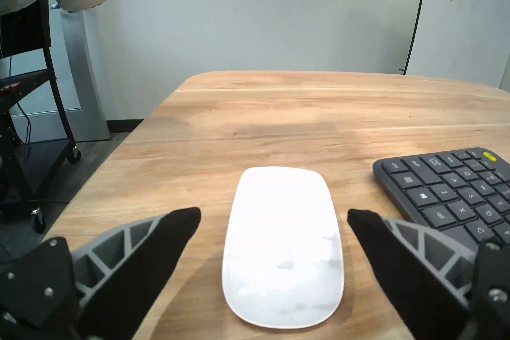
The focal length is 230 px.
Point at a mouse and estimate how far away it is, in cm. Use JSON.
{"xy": [283, 248], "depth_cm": 11.6}
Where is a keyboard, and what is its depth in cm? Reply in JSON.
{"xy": [488, 209], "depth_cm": 13.2}
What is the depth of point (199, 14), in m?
1.496
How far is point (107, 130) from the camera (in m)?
1.638
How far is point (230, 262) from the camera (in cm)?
10.9
